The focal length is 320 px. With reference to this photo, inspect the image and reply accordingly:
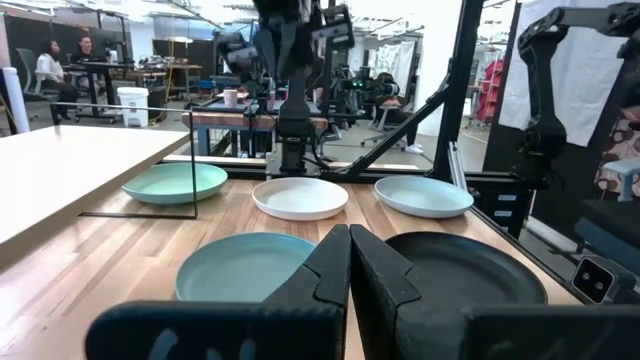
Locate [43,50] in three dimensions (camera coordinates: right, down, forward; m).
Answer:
(-3.370, -1.602, 3.873)

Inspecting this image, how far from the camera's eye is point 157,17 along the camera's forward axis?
4.168 meters

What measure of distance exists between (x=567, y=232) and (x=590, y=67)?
3.923 ft

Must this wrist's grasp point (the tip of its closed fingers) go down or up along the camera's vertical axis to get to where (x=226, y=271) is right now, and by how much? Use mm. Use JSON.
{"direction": "down", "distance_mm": 94}

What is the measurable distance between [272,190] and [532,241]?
2.705 m

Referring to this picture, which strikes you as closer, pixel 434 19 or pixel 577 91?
pixel 577 91

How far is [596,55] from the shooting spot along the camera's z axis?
2.084 m

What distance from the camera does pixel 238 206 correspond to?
2.004 ft

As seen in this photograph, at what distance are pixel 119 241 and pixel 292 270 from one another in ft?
0.860

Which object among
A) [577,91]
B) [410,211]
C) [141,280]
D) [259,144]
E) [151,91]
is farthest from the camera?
[151,91]

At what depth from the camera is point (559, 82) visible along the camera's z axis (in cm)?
233.6

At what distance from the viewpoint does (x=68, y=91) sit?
394.4 centimetres

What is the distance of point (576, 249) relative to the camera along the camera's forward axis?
2380mm

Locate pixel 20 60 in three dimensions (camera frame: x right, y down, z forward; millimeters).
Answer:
(-3470, -1409, 3690)

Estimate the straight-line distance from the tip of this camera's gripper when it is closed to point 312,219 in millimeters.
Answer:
466

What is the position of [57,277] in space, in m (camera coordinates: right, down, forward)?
(-0.317, 0.113, 0.383)

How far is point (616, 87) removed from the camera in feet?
6.762

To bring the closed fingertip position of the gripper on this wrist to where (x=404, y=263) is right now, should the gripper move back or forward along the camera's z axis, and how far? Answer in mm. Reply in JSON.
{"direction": "back", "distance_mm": 34}

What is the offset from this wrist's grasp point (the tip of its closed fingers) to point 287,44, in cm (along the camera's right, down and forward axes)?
(-5.4, -19.3, 29.7)

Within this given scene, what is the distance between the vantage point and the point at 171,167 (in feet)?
2.311

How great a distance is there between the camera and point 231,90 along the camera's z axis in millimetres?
2047

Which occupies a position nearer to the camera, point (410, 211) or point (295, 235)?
point (295, 235)

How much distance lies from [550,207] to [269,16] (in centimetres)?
293.0

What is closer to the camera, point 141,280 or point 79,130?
point 141,280

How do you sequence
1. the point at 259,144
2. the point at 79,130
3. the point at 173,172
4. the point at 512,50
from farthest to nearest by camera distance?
the point at 512,50 > the point at 259,144 > the point at 173,172 > the point at 79,130

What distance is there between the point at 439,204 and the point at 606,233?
1.218 metres

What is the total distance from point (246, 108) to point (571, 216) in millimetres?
2486
